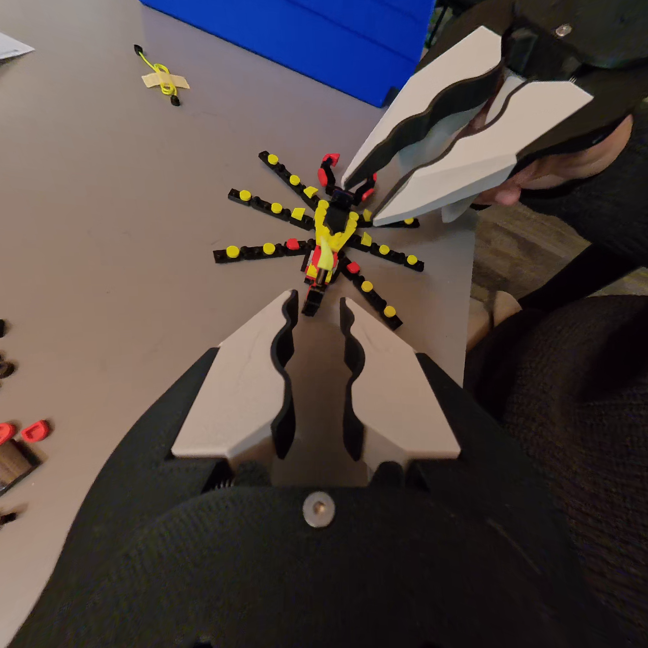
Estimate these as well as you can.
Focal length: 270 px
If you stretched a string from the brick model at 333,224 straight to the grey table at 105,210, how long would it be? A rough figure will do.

About 6in

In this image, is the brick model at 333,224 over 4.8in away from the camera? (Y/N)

Y

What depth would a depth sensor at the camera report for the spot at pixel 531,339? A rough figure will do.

About 8in

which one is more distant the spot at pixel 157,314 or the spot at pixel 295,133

The spot at pixel 295,133

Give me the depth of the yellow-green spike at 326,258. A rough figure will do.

About 7in

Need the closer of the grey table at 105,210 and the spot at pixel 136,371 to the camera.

The spot at pixel 136,371

